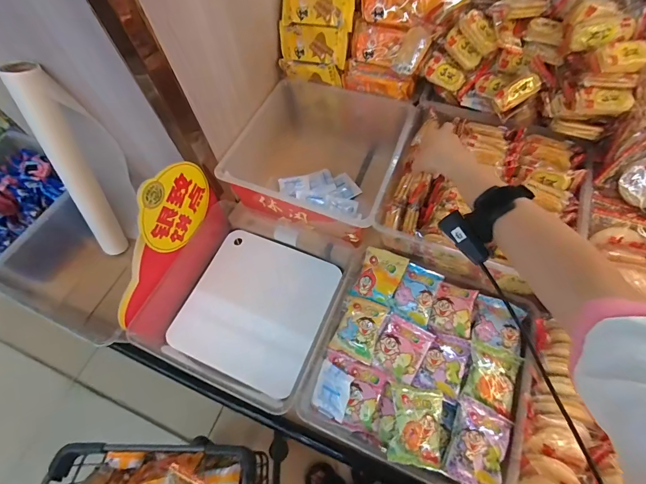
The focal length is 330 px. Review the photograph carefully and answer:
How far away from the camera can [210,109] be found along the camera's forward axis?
0.554 metres

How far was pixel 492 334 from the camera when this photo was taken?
52.2cm

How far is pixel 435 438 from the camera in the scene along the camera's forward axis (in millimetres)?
453

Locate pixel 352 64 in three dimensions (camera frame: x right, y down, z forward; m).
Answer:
(0.058, -0.352, 0.654)

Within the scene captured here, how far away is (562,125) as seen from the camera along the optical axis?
0.558 m

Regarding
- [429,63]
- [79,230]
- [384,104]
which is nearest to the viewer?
[429,63]

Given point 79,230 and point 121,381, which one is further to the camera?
point 121,381

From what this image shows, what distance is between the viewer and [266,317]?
600 mm

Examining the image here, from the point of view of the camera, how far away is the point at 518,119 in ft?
1.927

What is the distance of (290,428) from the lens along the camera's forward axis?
561 millimetres

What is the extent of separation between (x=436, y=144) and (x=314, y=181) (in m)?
0.325

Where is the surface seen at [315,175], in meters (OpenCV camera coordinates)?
(-0.016, -0.151, 0.743)

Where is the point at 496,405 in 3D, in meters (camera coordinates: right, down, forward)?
(0.248, 0.234, 0.471)

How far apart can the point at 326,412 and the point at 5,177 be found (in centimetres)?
91.5

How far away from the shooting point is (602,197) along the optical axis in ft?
1.741

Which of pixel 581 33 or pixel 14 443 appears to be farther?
pixel 14 443

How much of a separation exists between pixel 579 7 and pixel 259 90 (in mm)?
545

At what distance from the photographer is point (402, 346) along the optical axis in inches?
20.53

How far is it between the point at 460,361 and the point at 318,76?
58.8 cm

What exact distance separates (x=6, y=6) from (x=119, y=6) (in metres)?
0.208

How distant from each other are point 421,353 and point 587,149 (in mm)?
453

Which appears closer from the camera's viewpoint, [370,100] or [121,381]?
[370,100]

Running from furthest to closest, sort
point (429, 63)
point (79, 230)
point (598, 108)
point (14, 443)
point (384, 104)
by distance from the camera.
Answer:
point (14, 443) → point (79, 230) → point (384, 104) → point (429, 63) → point (598, 108)
